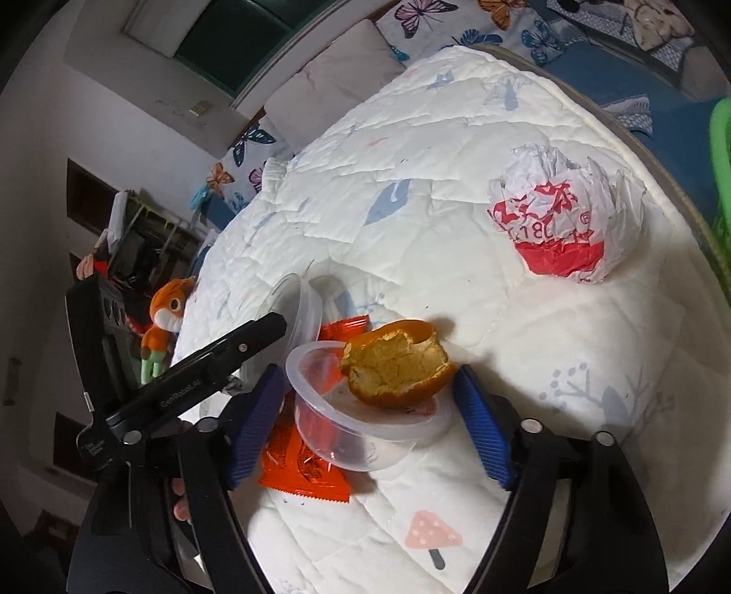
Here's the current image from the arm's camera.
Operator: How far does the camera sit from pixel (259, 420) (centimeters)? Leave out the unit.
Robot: 8.8
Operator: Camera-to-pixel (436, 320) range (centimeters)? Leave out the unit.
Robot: 13.7
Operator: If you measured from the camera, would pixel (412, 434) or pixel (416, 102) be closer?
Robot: pixel (412, 434)
